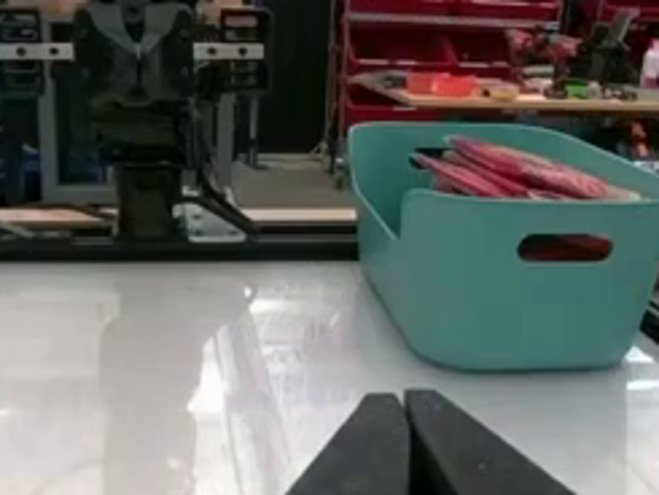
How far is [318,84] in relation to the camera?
4.650m

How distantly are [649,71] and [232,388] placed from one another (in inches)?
133.95

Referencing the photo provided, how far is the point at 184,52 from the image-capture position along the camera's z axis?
22.49 inches

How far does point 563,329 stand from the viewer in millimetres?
546

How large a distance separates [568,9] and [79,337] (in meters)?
4.488

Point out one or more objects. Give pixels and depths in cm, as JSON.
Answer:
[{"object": "bags", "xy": [507, 170], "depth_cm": 58.3}, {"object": "bin", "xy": [507, 299], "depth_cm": 53.6}]

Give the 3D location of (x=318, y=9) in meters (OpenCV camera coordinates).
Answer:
(-0.061, -1.226, 4.549)

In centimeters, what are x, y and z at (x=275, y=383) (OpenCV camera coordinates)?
(-3.3, 8.3, 53.1)

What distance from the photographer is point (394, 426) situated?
3.66 inches

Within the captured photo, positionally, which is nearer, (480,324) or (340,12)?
(480,324)

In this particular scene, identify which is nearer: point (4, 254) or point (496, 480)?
point (496, 480)

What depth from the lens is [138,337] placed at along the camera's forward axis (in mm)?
587

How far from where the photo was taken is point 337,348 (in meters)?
0.590

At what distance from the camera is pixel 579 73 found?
11.497ft

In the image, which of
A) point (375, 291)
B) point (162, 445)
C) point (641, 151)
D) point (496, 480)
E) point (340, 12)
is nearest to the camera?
point (496, 480)

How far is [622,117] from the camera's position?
10.515 feet

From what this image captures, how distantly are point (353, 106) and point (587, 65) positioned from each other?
42.17 inches

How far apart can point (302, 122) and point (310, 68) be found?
287 mm
